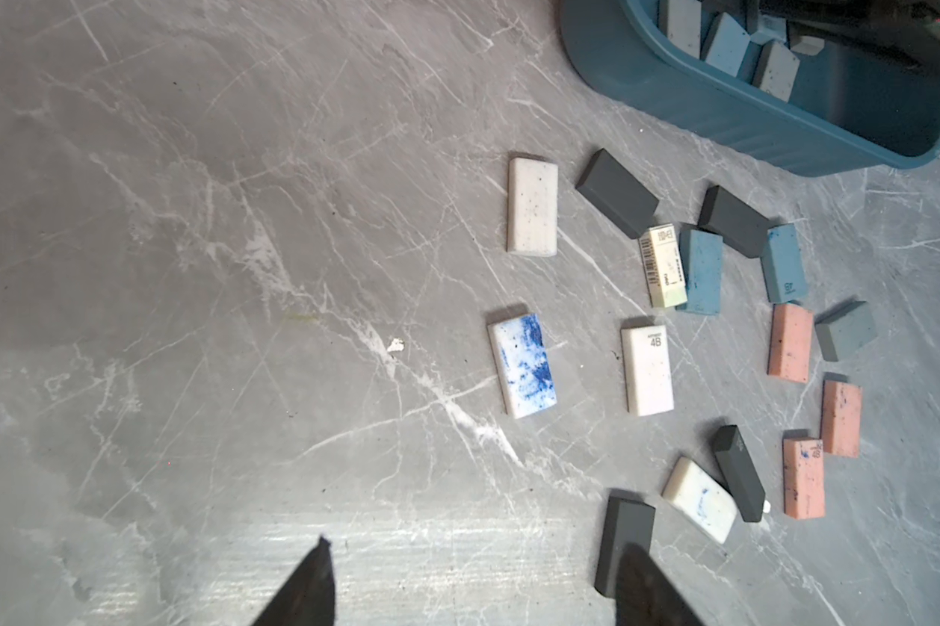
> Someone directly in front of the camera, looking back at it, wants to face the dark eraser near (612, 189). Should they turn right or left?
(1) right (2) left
2
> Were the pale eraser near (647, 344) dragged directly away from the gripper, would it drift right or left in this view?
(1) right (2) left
1
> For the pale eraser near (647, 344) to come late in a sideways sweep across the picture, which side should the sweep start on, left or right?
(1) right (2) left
2
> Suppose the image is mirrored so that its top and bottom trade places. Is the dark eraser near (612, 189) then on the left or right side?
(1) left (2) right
2
